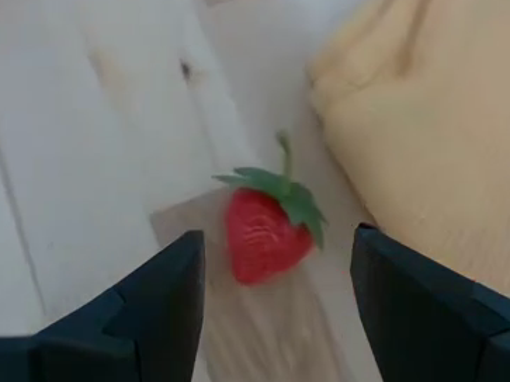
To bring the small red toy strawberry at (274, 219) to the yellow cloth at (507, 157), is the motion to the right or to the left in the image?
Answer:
right
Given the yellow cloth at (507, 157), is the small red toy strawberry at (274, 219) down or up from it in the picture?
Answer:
down
